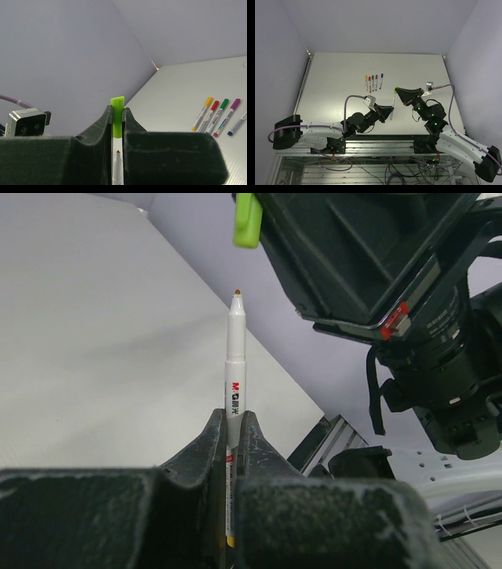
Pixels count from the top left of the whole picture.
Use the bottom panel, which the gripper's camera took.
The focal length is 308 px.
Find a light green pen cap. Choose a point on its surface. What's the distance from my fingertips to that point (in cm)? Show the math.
Where the fingertips would meet: pixel (252, 422), depth ≈ 14.9 cm
Light green pen cap: pixel (247, 220), depth ≈ 12.5 cm
Ahead = object depth - fingertip depth = 12.5 - 14.9 = -2.4 cm
Right of the fingertips ≈ -0.2 cm
Down from the fingertips ≈ -8.5 cm
Total distance = sqrt(ahead^2 + right^2 + down^2) = sqrt((-2.4)^2 + (-0.2)^2 + (-8.5)^2) = 8.8 cm
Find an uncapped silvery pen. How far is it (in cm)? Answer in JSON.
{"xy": [234, 370], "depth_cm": 13.5}
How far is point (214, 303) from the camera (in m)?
0.692
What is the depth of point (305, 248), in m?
0.134
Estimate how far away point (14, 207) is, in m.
0.497
